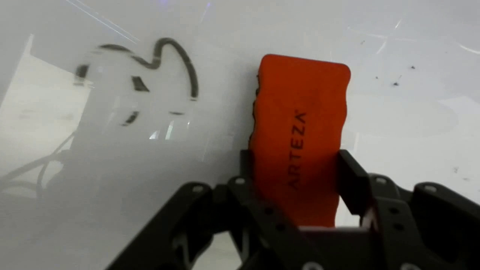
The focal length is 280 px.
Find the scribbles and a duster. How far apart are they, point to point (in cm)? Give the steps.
Scribbles: pixel (140, 84), depth ≈ 16.3 cm
Duster: pixel (300, 135), depth ≈ 15.5 cm
Difference in the image plane ≈ 9.8 cm
Depth difference = 16.3 − 15.5 = 0.8 cm
Total distance = √(difference in the image plane² + depth difference²) = √(9.8² + 0.8²) = 9.8 cm
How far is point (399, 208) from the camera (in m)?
0.10
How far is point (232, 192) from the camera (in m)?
0.12
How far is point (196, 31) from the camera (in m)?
0.17
